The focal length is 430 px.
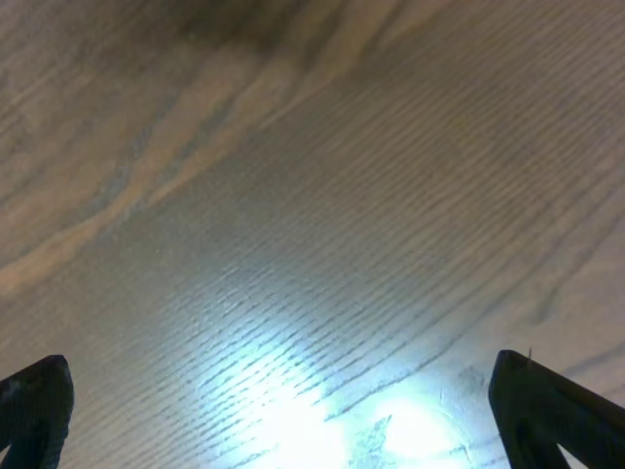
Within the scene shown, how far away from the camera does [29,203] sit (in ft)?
0.738

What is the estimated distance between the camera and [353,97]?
0.229 m

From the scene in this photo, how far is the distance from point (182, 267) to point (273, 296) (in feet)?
0.177

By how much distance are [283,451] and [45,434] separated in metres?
0.202

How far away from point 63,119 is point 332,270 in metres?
0.169

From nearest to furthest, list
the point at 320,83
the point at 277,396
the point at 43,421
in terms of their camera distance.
the point at 43,421 → the point at 320,83 → the point at 277,396

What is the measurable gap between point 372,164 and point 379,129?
19 mm

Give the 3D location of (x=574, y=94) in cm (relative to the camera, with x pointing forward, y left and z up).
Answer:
(23.7, -13.9, 7.5)

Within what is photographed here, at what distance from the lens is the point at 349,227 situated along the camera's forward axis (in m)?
0.239

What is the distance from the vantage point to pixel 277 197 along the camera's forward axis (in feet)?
0.767

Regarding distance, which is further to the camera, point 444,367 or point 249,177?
point 444,367

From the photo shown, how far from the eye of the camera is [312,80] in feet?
0.742

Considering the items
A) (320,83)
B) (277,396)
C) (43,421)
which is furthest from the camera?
(277,396)

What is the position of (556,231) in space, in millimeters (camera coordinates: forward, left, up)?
(247, -135, 2)

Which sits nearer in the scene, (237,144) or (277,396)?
(237,144)

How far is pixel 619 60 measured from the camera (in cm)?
23.6

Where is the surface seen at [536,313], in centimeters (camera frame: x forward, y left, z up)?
(25.4, -12.8, -4.5)

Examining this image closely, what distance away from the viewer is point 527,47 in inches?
9.11

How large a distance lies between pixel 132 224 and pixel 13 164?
0.242 feet

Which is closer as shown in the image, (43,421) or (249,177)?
(43,421)

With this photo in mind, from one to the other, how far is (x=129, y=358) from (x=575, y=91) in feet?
0.949

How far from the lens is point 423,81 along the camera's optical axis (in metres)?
0.230

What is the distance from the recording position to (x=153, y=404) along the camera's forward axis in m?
0.247
